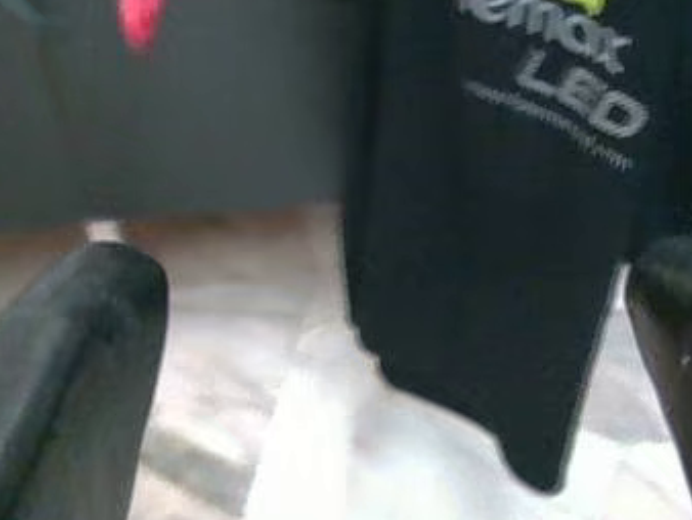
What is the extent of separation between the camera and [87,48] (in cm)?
92.1

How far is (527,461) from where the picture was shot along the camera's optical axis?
81.4 centimetres

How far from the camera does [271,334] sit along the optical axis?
1203 millimetres

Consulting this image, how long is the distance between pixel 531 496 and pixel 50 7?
2.512 ft

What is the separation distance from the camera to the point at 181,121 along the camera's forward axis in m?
0.991

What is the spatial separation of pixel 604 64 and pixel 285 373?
69.1 cm

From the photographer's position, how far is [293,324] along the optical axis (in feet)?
3.993

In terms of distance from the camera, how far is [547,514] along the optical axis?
95.0cm

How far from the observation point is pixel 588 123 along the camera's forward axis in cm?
59.0

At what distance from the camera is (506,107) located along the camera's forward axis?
63.3cm

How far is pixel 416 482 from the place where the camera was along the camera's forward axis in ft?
3.250

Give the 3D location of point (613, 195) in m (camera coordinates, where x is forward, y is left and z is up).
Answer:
(0.603, -0.194, 0.047)

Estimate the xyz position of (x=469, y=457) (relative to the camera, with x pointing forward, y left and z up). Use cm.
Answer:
(101.8, -15.0, -23.7)

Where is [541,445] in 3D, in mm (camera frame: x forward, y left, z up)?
(792, -184, -173)
